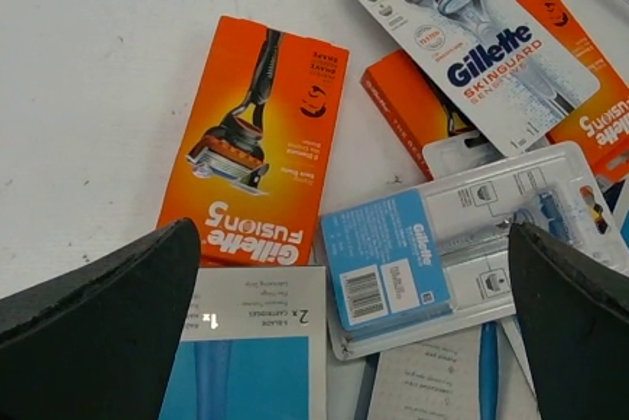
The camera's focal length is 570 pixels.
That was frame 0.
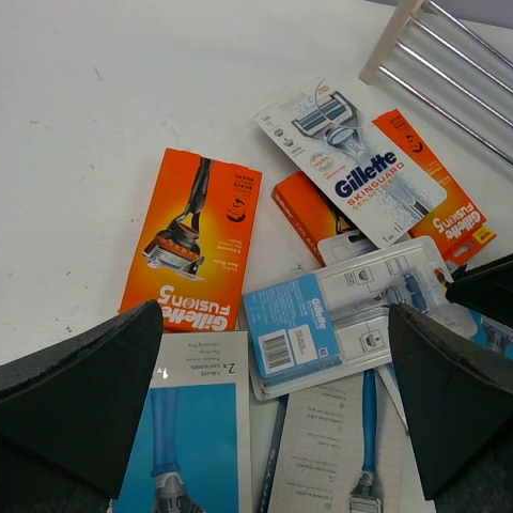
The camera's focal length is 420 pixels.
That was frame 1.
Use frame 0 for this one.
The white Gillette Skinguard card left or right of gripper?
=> right
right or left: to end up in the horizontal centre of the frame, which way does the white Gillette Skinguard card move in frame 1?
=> left
